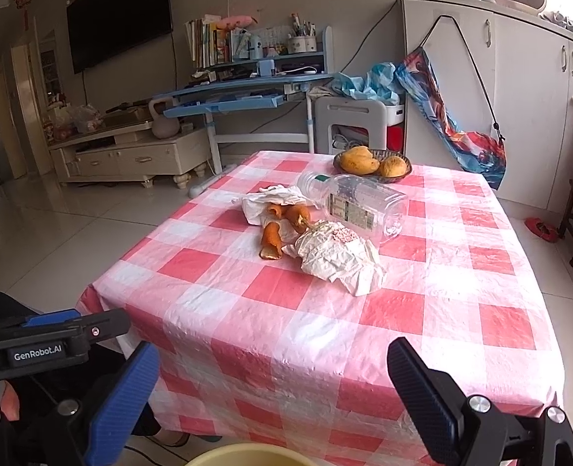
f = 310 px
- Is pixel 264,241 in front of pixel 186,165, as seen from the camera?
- Yep.
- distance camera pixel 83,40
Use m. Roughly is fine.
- Close to 1.7 m.
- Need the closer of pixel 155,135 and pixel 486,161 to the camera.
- Pixel 486,161 sits closer.
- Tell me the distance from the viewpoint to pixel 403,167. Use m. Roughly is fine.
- The depth is 0.5 m.
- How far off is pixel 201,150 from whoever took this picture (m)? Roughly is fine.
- The depth is 1.7 m.
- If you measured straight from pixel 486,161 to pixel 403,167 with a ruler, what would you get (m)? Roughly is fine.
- Close to 0.9 m.
